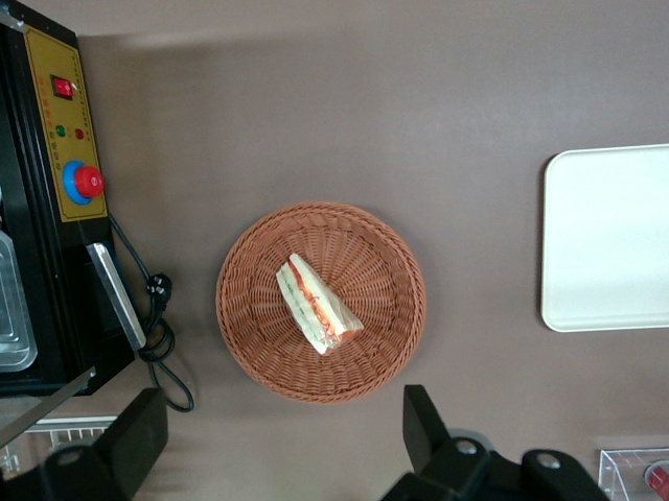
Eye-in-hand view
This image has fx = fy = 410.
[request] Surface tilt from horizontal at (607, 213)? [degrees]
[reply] 0°
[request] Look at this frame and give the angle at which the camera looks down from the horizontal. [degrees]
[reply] 80°
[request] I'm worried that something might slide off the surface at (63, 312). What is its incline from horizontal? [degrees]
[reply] 59°
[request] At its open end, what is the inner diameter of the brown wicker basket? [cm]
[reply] 28 cm
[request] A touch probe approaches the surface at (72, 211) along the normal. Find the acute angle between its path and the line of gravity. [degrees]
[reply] 89°
